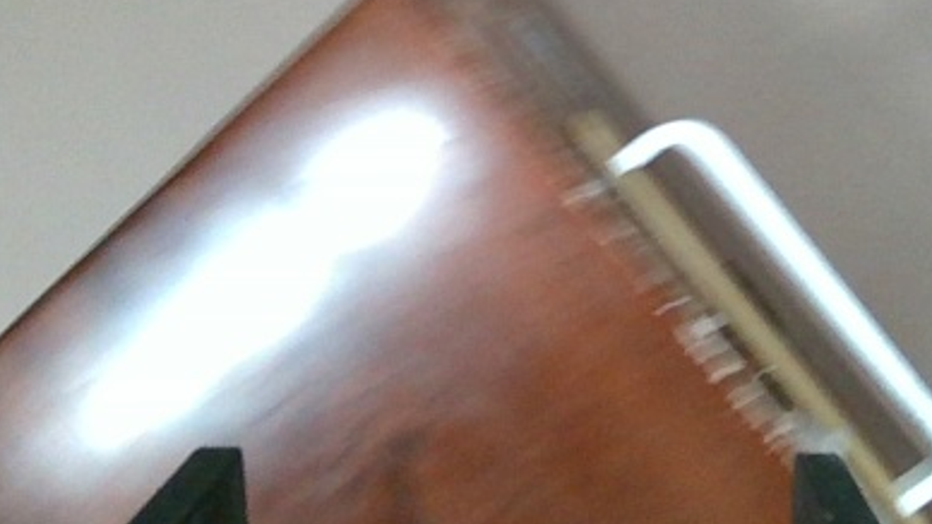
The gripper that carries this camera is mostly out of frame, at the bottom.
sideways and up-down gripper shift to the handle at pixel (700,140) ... Right by 2.1 in and up by 2.0 in.
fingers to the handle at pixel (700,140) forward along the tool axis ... 6.7 in.
